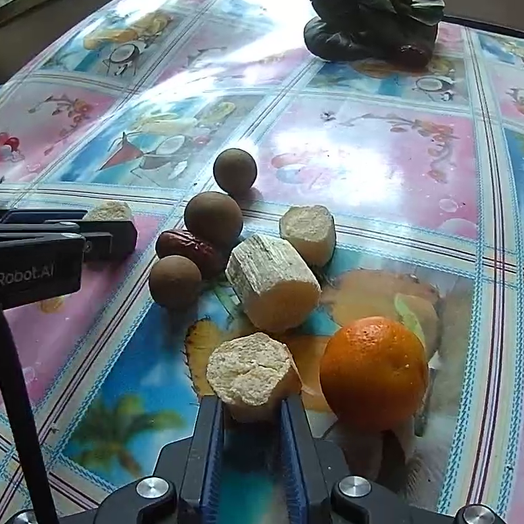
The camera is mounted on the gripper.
The pale cut chunk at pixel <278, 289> is the target; the vertical direction the smaller cut round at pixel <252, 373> needs to travel in the image is up.
Carrying the smaller cut round to the orange at pixel <373, 363> means a horizontal move to the right in the frame.
direction to move the orange at pixel <373, 363> to reach the pale cut chunk, left or right: left
